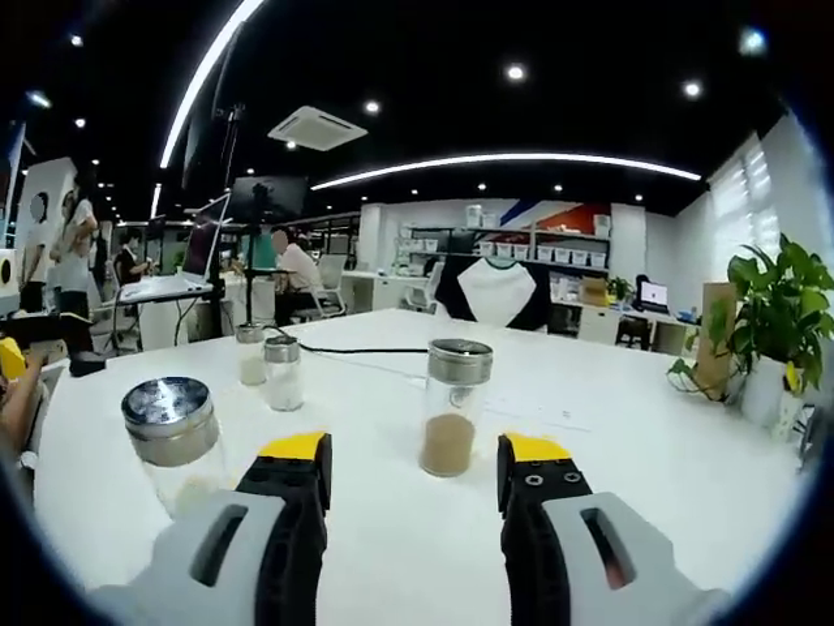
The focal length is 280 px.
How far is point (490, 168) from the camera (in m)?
4.25
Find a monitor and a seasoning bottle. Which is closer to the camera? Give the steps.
Monitor: pixel (210, 218), depth ≈ 58.4 cm
Seasoning bottle: pixel (459, 361), depth ≈ 20.8 cm
Comparison: 20.8 < 58.4
Answer: seasoning bottle
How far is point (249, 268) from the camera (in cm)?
162.1
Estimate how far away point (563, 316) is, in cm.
303.4
